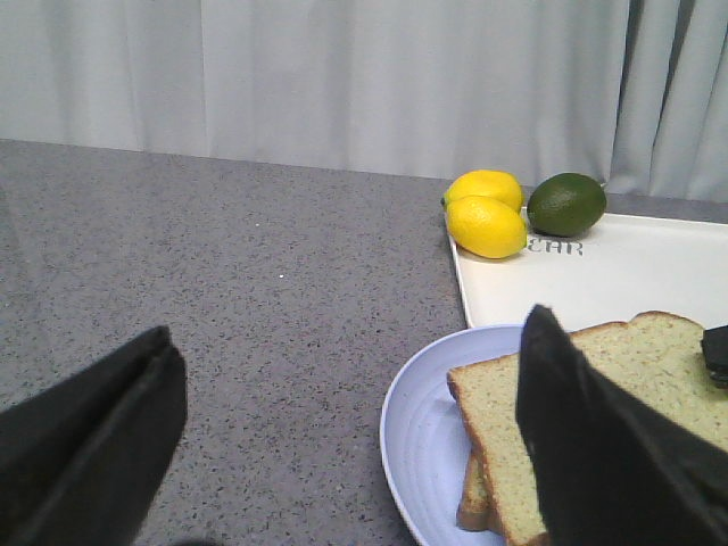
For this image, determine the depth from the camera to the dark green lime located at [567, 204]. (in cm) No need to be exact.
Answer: 57 centimetres
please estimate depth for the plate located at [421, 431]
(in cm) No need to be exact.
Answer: 34 centimetres
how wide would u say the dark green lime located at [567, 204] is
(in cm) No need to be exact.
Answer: 8 centimetres
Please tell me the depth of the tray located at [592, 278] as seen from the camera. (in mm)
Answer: 533 millimetres
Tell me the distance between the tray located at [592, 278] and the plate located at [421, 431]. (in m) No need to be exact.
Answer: 0.28 metres
